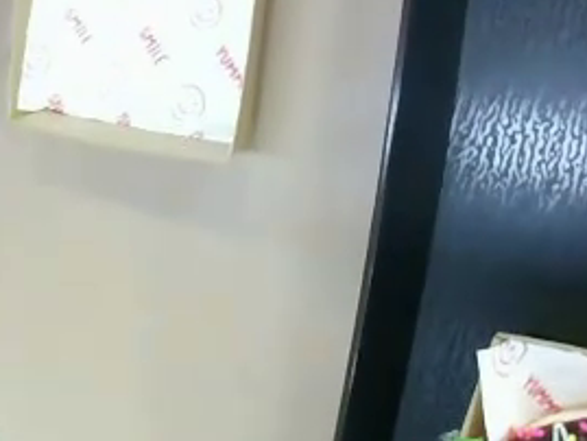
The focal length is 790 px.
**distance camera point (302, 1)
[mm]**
~336 mm

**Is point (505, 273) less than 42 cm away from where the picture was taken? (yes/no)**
Yes

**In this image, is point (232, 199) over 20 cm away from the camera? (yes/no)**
Yes

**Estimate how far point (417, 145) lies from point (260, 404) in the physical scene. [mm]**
~151 mm

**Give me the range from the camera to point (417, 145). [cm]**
~30.4 cm

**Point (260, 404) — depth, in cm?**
~37.4 cm

